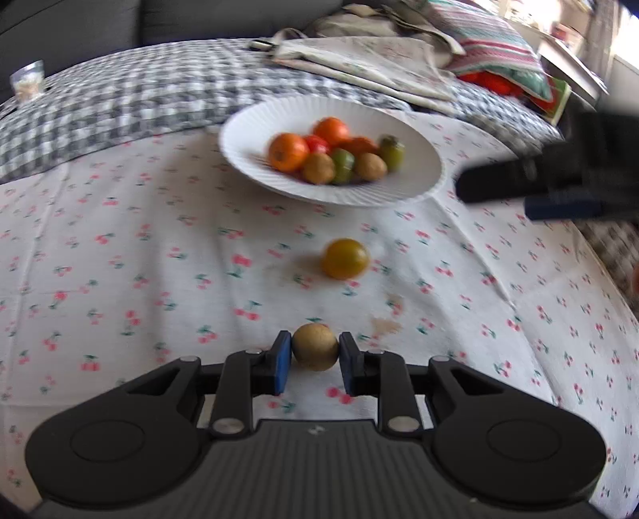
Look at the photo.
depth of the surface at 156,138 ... 29.7 centimetres.
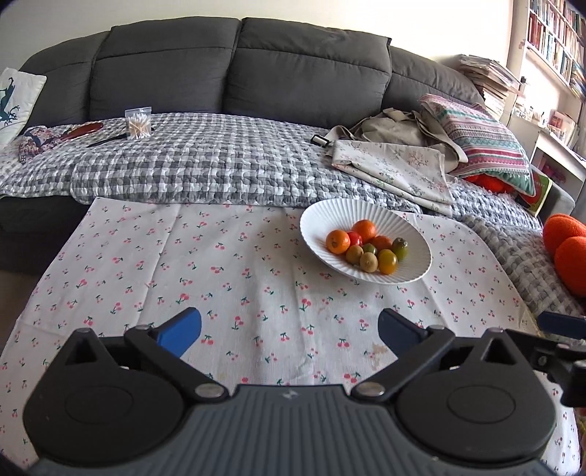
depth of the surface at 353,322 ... 32.5 centimetres.
